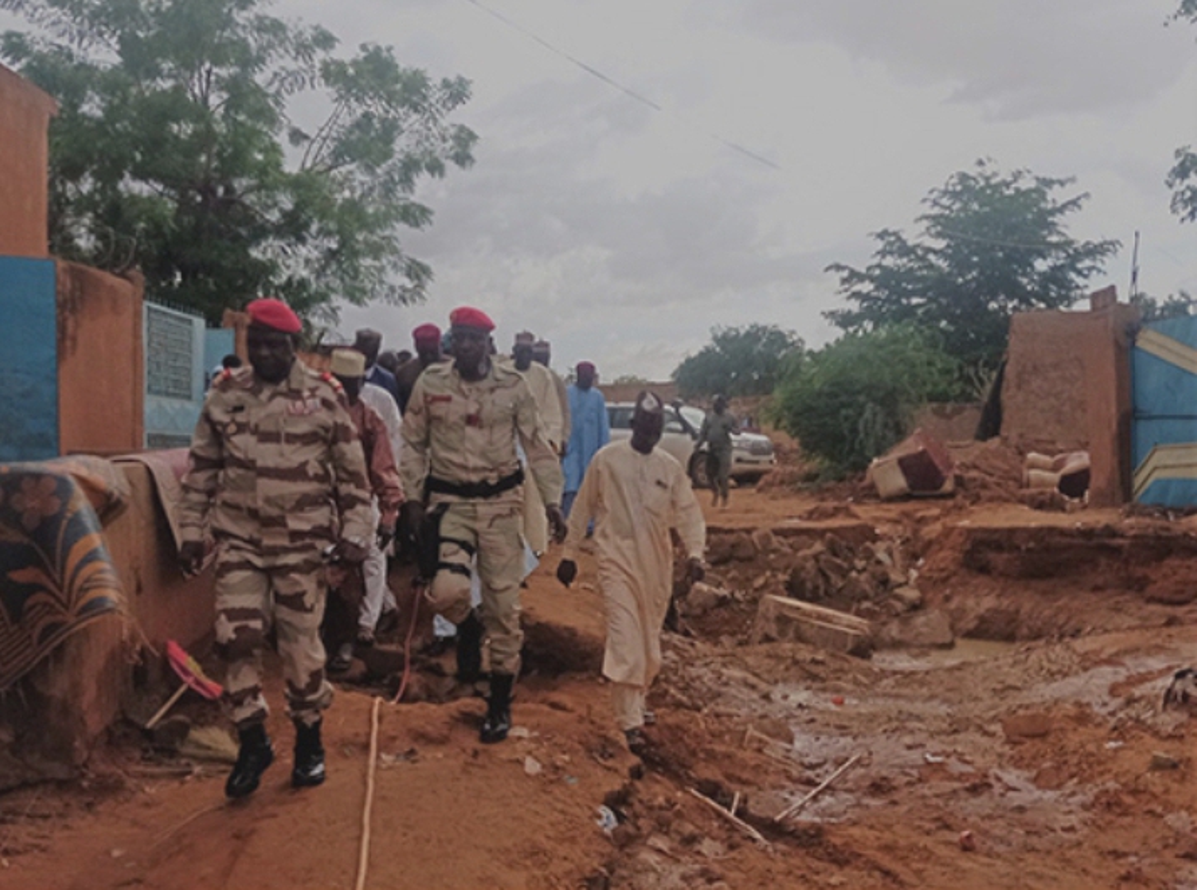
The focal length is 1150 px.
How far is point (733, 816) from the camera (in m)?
5.359
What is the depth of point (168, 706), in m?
5.117
